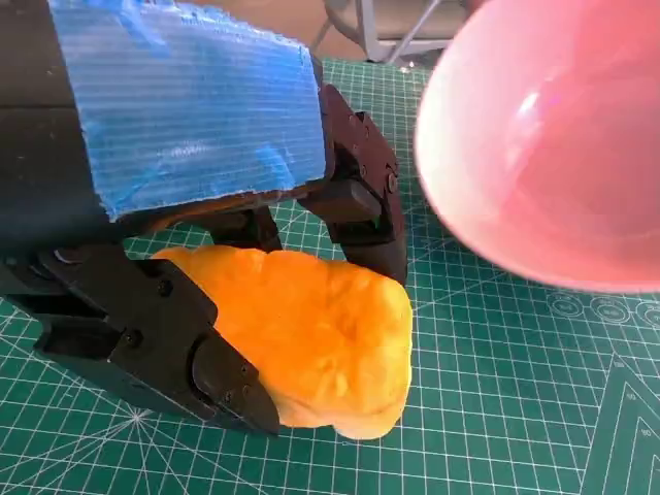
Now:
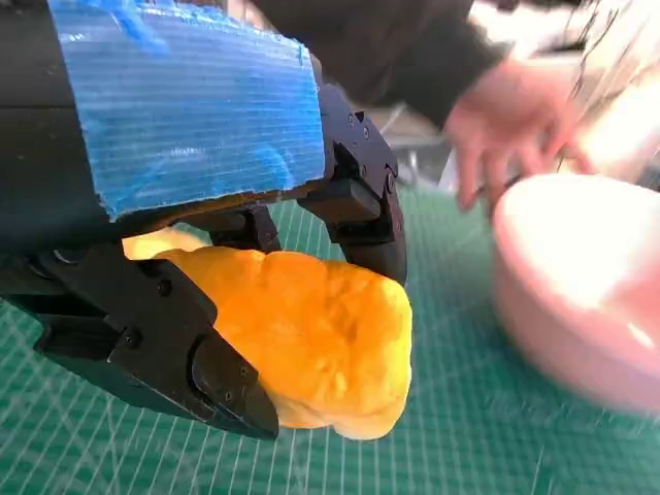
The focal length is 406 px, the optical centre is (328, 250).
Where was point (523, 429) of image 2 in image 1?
[591, 330]
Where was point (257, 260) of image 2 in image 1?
moved
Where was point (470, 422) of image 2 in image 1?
[528, 323]
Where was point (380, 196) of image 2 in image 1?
on the gripper
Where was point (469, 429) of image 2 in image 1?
[527, 331]
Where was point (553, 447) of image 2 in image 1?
[627, 349]
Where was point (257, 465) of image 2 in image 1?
hidden
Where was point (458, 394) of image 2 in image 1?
[513, 293]
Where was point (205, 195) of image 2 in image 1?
on the gripper
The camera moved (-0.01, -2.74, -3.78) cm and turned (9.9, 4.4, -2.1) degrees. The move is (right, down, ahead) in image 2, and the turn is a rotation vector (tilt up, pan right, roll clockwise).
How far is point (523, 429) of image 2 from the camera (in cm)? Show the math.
In image 1: (591, 330)
Lens distortion: small
Corrected for the turn = (591, 330) rotated by (-9.9, -4.4, 2.1) degrees = (556, 410)
Parallax in x = 556 - 523 = 33 px
Pixels from centre = 556 - 328 = 228 px
Depth = (focal length * move right - pixels from centre * move ahead) / parallax = (406 * (-0.01) - 228 * (-3.78)) / 33 = (-4.06 - (-861.84)) / 33 = 857.78 / 33 = 26.0 cm
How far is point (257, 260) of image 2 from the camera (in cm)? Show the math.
In image 1: it moved, so can't triangulate
Depth by eye: about 12.6 cm
